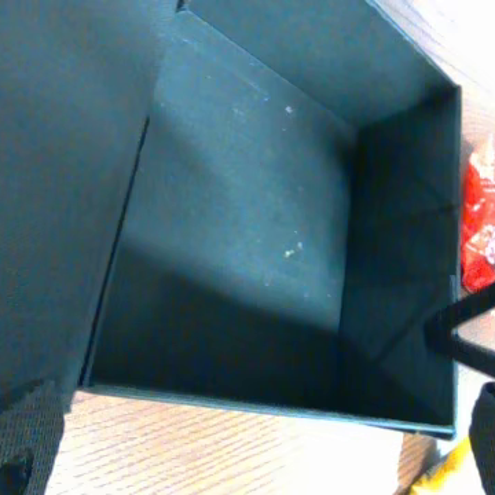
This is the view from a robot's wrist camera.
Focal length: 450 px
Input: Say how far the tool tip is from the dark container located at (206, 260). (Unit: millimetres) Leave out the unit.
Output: 135
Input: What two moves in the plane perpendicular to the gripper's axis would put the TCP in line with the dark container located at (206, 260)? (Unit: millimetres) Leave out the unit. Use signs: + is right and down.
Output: -28, 32
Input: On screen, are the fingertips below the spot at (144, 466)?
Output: no
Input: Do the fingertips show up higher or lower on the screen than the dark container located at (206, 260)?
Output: lower
